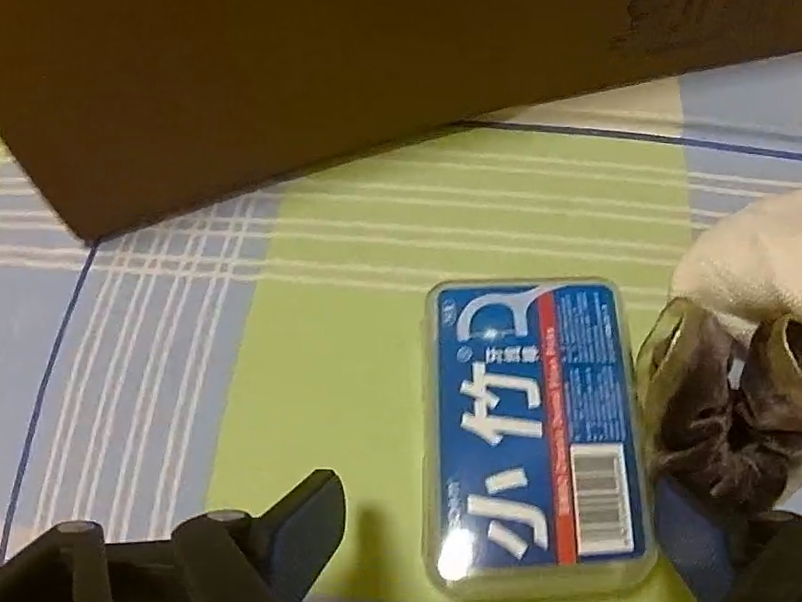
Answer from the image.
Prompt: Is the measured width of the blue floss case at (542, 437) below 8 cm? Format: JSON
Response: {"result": true}

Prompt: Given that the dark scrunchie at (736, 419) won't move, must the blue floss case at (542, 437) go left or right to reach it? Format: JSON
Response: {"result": "right"}

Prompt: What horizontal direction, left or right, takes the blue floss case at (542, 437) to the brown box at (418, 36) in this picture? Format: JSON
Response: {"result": "left"}

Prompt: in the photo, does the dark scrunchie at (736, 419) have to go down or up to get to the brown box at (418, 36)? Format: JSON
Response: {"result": "up"}

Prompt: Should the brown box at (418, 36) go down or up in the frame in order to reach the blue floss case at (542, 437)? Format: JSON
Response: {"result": "down"}

